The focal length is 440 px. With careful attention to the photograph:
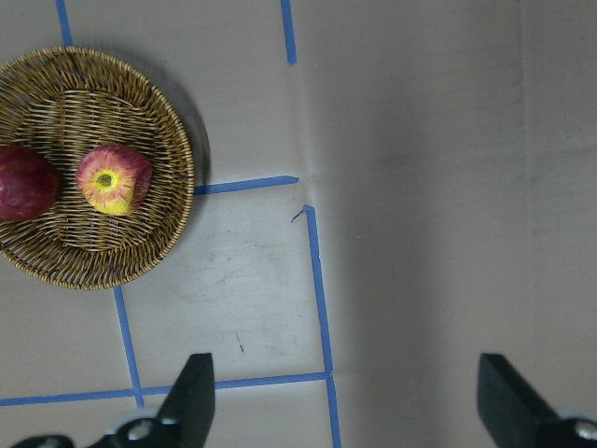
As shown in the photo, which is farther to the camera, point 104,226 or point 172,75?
point 104,226

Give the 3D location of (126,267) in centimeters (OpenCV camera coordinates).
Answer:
(-20.0, 4.9, 48.3)

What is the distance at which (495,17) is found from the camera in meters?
0.438

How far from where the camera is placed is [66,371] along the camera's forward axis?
0.544m

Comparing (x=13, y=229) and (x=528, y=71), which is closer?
(x=528, y=71)

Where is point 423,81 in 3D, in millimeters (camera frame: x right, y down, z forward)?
(122, -148, 454)

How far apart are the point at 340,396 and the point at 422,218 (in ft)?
0.784

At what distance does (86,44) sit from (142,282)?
269 mm

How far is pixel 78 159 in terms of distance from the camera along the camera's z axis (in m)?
0.484

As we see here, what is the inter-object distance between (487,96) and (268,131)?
233 mm

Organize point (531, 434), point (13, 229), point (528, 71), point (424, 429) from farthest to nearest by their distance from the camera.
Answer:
point (424, 429), point (13, 229), point (528, 71), point (531, 434)

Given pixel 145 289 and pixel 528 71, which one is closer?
pixel 528 71

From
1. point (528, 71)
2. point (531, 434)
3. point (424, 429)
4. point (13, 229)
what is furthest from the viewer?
point (424, 429)

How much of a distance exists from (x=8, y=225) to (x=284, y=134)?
12.70 inches

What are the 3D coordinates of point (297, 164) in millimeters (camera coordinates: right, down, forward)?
(-10, -64, 479)

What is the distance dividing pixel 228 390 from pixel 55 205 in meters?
0.299

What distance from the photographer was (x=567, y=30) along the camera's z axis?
0.437 m

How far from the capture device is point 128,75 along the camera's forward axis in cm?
43.7

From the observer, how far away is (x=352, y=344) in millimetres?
520

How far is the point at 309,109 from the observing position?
0.467m

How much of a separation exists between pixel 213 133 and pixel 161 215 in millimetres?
108

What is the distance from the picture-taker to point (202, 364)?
133 millimetres

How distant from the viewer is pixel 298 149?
1.560 feet
